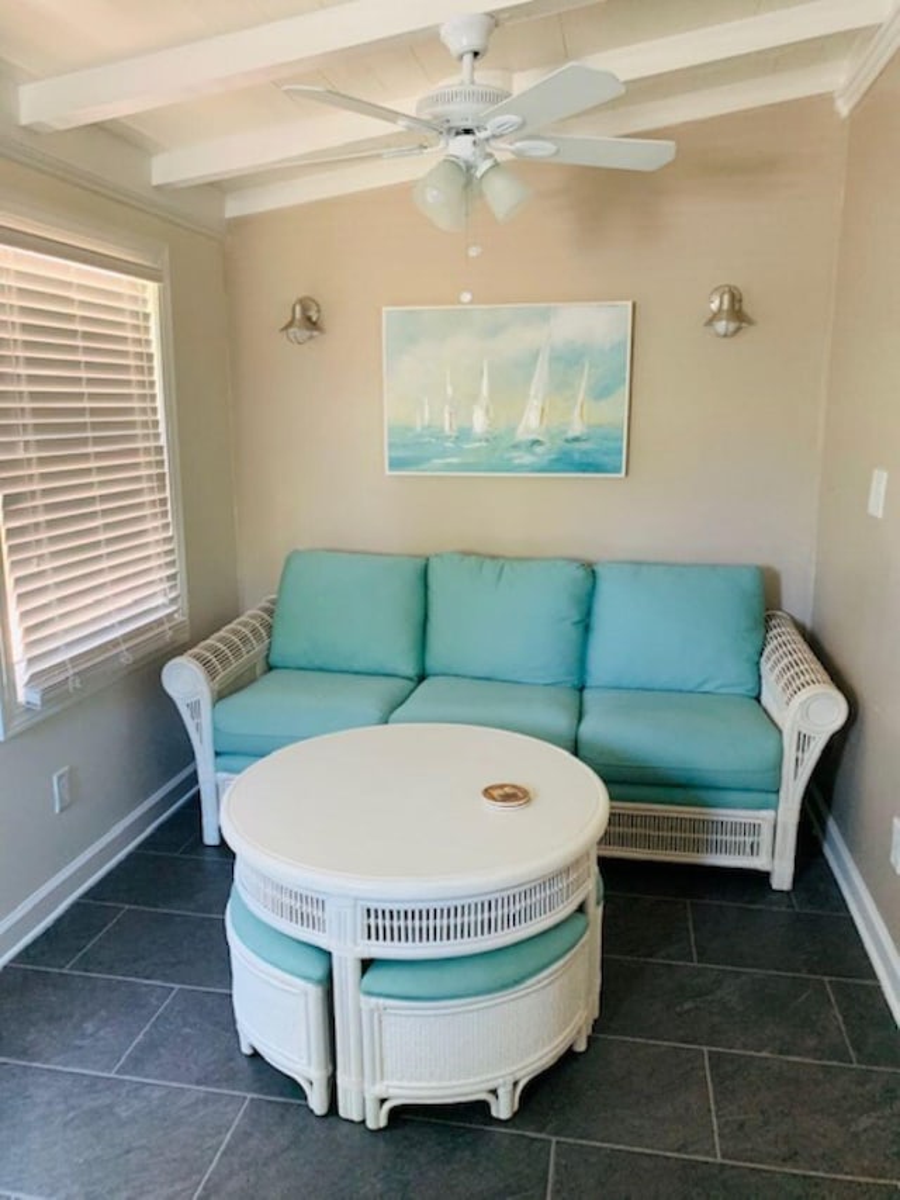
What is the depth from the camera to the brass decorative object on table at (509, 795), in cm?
210.2
